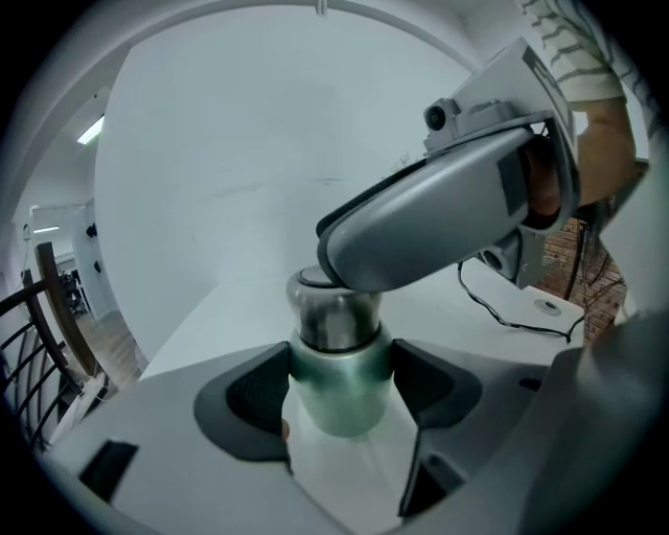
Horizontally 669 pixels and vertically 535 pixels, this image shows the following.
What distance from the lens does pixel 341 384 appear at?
66 mm

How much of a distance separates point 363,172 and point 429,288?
16.71 inches

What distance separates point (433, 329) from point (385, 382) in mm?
218

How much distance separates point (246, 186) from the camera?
0.409m

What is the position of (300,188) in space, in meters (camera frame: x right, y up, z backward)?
(-0.112, 0.245, -0.456)

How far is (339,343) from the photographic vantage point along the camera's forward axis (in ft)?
0.215

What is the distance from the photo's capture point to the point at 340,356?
0.065 m

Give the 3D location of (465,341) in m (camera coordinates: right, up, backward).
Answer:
(0.210, -0.120, -0.200)

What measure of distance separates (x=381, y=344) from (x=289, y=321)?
0.248 metres

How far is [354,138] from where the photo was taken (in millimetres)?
449

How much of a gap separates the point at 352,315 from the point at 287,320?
0.259m

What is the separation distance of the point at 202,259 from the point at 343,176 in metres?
0.542

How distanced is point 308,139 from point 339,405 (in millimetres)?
599

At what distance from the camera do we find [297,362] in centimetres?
7.2

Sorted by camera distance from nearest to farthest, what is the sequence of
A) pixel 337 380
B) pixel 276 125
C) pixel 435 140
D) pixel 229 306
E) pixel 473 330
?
pixel 337 380, pixel 435 140, pixel 473 330, pixel 229 306, pixel 276 125

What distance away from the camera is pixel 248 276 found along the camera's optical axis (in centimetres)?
48.7

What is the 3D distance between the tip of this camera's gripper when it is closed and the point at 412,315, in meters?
0.221

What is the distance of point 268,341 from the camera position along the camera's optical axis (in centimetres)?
23.4

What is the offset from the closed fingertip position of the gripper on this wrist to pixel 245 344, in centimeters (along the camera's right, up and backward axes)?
(-15.8, -7.4, -11.3)

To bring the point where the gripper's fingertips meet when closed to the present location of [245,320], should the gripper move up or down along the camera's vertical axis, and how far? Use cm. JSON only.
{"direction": "down", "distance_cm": 5.4}

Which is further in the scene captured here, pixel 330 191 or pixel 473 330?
pixel 330 191

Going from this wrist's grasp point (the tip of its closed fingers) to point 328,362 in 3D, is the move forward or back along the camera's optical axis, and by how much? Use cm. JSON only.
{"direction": "back", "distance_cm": 4.5}

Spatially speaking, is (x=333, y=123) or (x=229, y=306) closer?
(x=229, y=306)

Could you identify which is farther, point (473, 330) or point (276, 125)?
point (276, 125)

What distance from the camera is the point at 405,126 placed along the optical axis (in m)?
0.478

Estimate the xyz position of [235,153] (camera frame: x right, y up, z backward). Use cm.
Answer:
(-30.6, 34.7, -36.9)

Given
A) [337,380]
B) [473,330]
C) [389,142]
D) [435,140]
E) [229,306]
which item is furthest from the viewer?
[389,142]
